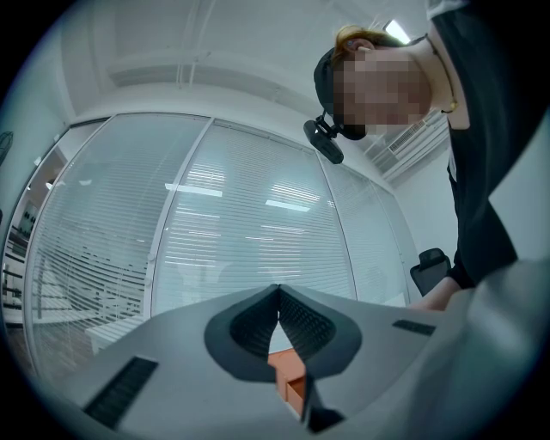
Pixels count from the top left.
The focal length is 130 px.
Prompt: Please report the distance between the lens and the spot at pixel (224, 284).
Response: That's 48.6 cm.

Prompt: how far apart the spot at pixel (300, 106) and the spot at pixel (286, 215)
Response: It comes to 211.8 cm.

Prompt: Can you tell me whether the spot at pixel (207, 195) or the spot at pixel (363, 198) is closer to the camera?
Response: The spot at pixel (207, 195) sits closer.

